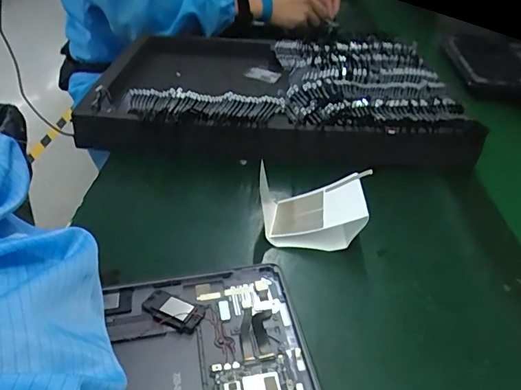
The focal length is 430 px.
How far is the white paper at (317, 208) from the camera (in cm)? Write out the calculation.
Endpoints: (261, 205), (367, 205)
Real size ~ 9.2 cm
Size in pixels = 367 - 261 = 106 px
Distance from the camera = focal length * real size / size in pixels = 430 * 9.2 / 106 = 37.3 cm
